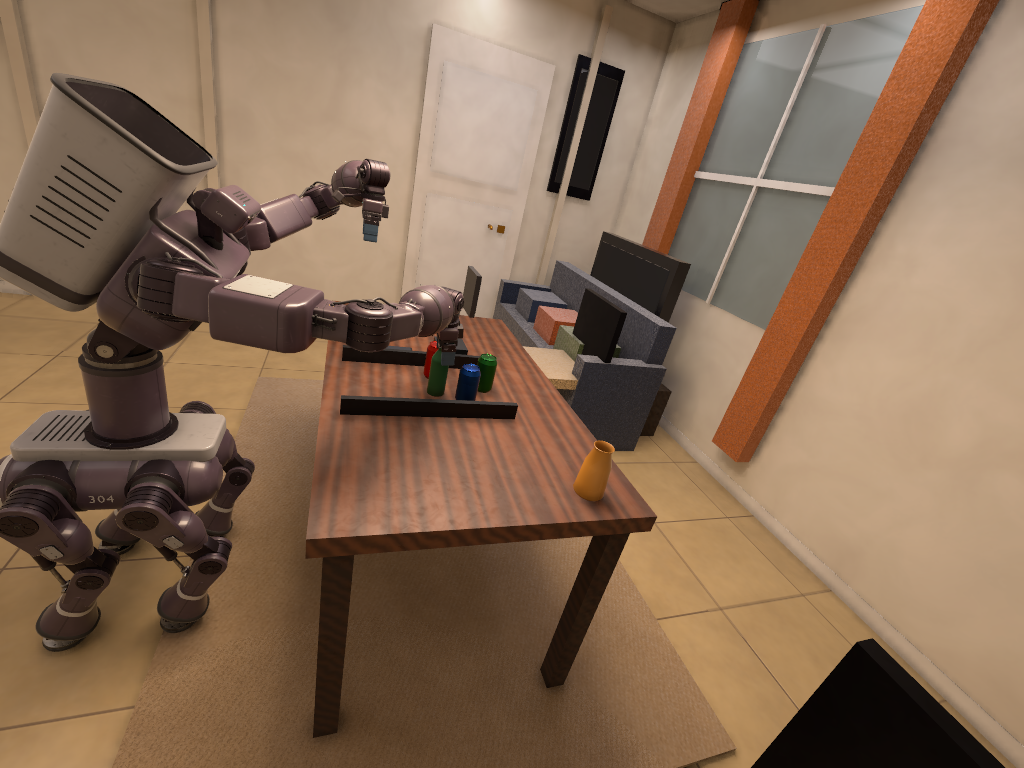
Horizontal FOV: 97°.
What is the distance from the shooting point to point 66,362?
2.437 meters

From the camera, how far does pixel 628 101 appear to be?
3.592 meters

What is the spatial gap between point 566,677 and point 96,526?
1.720 meters

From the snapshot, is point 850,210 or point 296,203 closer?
point 296,203

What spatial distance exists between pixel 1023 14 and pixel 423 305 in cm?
245.1

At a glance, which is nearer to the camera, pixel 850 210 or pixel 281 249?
pixel 850 210

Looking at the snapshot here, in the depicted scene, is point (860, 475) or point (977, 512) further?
point (860, 475)

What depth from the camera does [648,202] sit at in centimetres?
362.6

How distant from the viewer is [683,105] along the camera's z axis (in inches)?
130.14

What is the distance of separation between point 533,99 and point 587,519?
333.0cm

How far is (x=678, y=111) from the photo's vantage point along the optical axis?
10.999ft

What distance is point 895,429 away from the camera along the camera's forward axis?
1947 mm

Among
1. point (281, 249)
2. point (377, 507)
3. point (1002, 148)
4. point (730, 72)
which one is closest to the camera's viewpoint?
point (377, 507)

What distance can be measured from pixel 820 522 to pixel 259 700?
243.4 cm

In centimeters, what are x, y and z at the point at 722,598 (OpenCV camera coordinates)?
(91.5, 93.2, 195.3)

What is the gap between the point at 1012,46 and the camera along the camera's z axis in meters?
1.667

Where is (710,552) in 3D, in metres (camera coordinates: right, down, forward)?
(0.974, 0.826, 2.205)

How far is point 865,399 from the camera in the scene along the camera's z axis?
6.770 feet

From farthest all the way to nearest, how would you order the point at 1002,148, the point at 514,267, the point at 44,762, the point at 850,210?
the point at 514,267 > the point at 850,210 > the point at 1002,148 > the point at 44,762

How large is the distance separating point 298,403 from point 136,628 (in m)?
1.355

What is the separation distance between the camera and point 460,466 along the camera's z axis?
112.8 centimetres

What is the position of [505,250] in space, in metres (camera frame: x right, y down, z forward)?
(-0.055, -1.135, 3.820)

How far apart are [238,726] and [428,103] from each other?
3.486 meters
